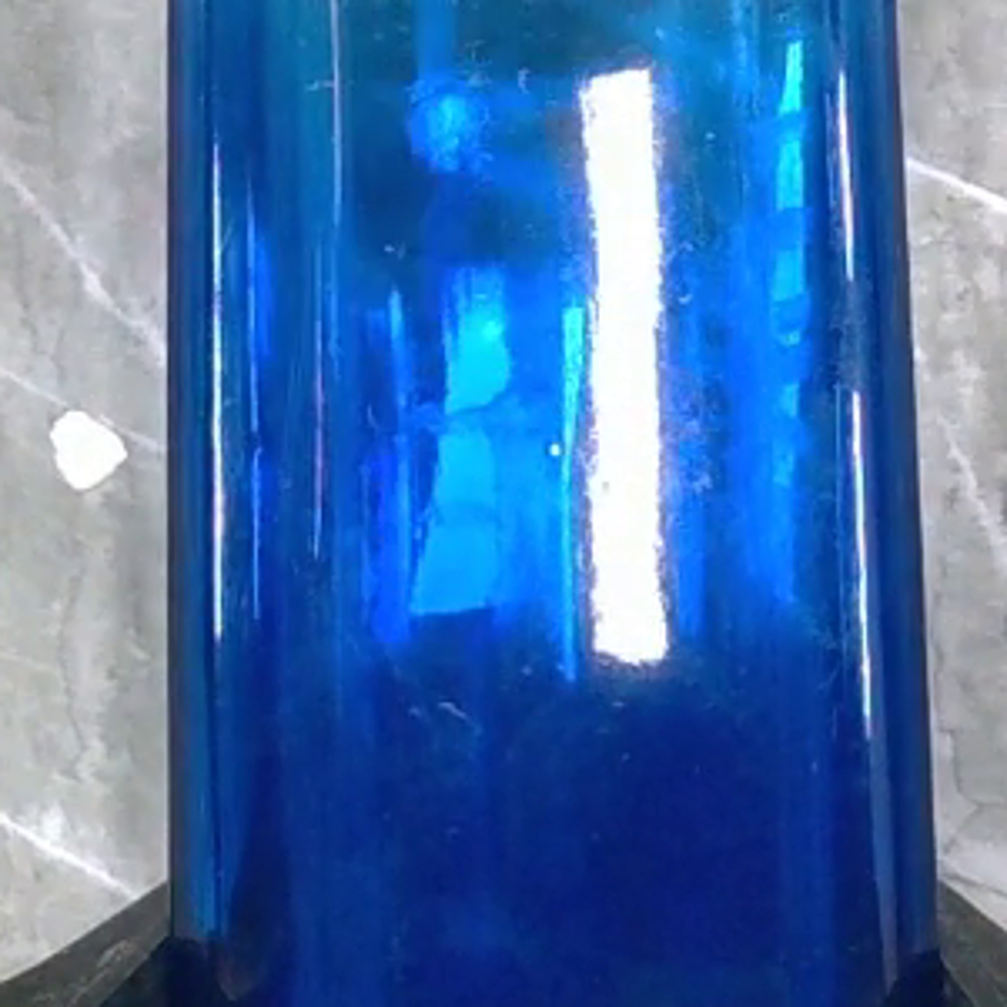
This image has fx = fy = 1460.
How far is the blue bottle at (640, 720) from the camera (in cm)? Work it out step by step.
True size: about 5.8 cm
Edge pixels: (176, 731), (926, 714)
Size in pixels = sqrt((926 - 176)^2 + (731 - 714)^2) = 750 px
Distance from the camera = focal length * true size / size in pixels = 1460 * 5.8 / 750 = 11.3 cm
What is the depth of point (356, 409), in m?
0.11
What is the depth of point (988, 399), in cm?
17.9
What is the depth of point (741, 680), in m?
0.11
